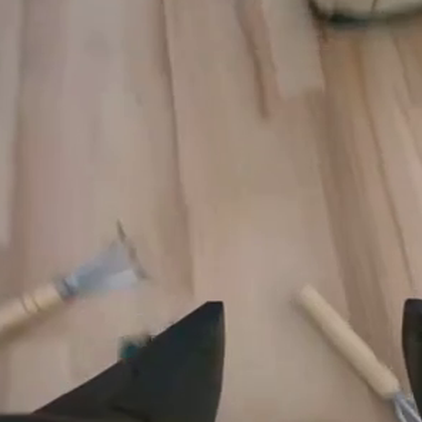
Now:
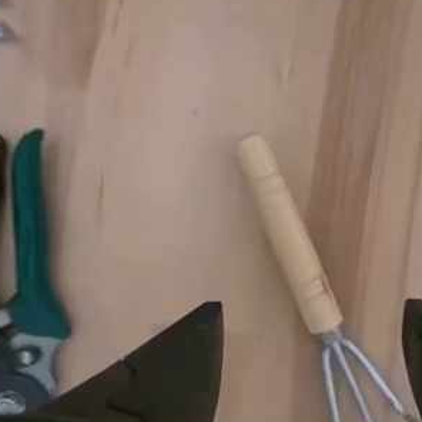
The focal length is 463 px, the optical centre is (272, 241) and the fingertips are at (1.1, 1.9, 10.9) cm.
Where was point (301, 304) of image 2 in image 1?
[368, 378]
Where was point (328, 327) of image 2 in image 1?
[392, 390]
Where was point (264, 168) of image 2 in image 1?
[317, 300]
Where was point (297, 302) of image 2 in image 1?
[364, 378]
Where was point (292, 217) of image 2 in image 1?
[344, 325]
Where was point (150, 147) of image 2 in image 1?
[241, 312]
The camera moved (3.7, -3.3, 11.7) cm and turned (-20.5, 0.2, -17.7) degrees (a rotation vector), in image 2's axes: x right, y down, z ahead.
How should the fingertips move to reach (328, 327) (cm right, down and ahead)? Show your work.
Match in image 1: (392, 390)
Lens distortion: small
Without the rotation = (392, 390) rotated by (20.5, -0.2, 17.7) degrees = (360, 249)
Disparity in y = 249 - 327 = -78 px
Pixels from centre = 249 - 241 = 8 px
Depth = (focal length · move down - pixels from centre · move ahead) / disparity = (463 · (-3.3) - 8 · 11.7) / (-78) = (-1527.9 - 93.6) / (-78) = -1621.5 / (-78) = 20.8 cm
Right of the camera = (x - centre x) · depth / focal length = (328 - 272) · 20.8 / 463 = 2.5 cm
Down from the camera = (y - centre y) · depth / focal length = (327 - 241) · 20.8 / 463 = 3.9 cm
From the fingertips = (right, down, depth) - fingertips = (2.5, 3.9, 20.8) - (1.1, 1.9, 10.9) = (1.4, 2.0, 9.9) cm
Between the fingers? no
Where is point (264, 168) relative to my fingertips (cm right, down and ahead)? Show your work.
Match in image 1: (317, 300)
Lens distortion: small
Without the rotation = (317, 300) rotated by (20.5, -0.2, 17.7) degrees = (322, 146)
Disparity in x = 322 - 264 = 58 px
Pixels from centre = 322 - 272 = 50 px
Depth = (focal length · move right - pixels from centre · move ahead) / disparity = (463 · 3.7 - 50 · 11.7) / 58 = (1713.1 - 585) / 58 = 1128.1 / 58 = 19.4 cm
Right of the camera = (x - centre x) · depth / focal length = (264 - 272) · 19.4 / 463 = -0.3 cm
Down from the camera = (y - centre y) · depth / focal length = (168 - 241) · 19.4 / 463 = -3.1 cm
From the fingertips = (right, down, depth) - fingertips = (-0.3, -3.1, 19.4) - (1.1, 1.9, 10.9) = (-1.4, -5.0, 8.5) cm
Between the fingers? no
